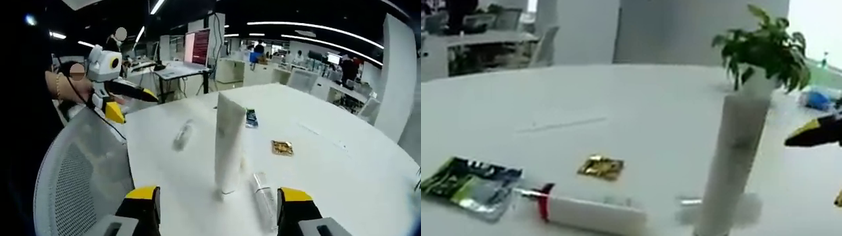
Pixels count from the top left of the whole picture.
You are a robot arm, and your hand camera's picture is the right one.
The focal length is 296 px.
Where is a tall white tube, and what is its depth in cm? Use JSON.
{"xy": [728, 175], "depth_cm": 26.5}
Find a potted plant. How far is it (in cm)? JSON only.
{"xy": [760, 56], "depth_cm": 95.2}
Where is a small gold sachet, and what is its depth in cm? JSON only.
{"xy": [601, 168], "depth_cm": 47.2}
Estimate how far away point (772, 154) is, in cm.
61.5
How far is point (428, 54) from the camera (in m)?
1.74
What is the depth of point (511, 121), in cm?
61.1
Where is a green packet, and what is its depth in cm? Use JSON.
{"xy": [471, 185], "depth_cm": 37.2}
